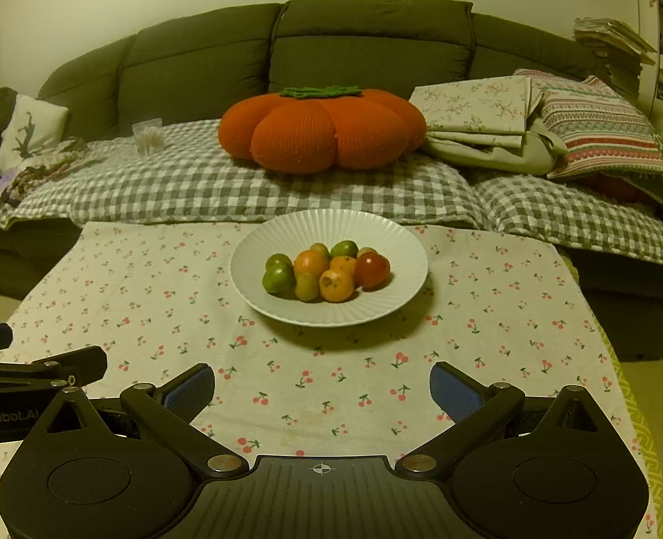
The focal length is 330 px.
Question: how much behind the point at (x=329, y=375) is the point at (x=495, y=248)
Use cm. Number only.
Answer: 13.4

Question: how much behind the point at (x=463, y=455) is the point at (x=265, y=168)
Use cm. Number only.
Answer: 44.7

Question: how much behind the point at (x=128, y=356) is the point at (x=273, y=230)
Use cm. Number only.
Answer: 12.0

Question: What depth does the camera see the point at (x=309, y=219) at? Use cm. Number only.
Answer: 42.7

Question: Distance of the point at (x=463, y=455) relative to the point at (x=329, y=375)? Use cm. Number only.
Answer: 22.6

